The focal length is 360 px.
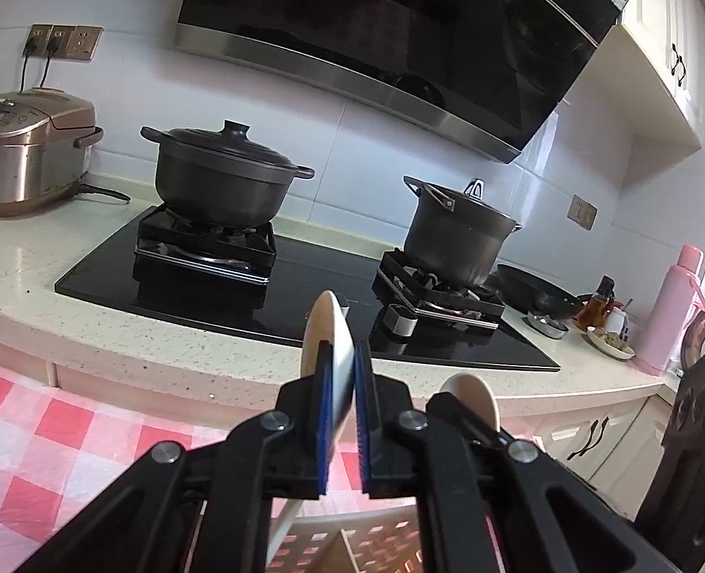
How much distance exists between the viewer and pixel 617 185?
114.4 centimetres

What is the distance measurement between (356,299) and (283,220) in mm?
369

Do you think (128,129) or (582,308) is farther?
(582,308)

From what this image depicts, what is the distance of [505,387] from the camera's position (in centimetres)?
46.0

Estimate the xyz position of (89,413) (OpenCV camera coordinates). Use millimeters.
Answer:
(-278, 141, 285)

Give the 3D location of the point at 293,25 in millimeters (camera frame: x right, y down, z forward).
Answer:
(-117, -519, 565)

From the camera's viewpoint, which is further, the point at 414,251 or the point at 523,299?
the point at 523,299

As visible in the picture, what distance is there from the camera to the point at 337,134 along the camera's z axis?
0.818 metres

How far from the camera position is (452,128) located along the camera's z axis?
0.791 m

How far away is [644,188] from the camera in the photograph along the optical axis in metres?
1.047

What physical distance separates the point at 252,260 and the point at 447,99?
0.579 metres

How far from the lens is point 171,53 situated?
62.4 centimetres

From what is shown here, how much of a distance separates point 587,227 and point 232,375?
138.3 cm

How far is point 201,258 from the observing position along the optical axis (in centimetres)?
48.7

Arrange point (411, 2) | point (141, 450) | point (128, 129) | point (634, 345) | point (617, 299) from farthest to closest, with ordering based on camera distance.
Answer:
point (617, 299) → point (634, 345) → point (128, 129) → point (411, 2) → point (141, 450)

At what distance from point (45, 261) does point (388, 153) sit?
795mm

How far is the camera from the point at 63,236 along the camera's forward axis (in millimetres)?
410

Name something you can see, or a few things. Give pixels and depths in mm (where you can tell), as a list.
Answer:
- cream ceramic spoon (326, 318)
- white perforated utensil basket (375, 566): 192 mm
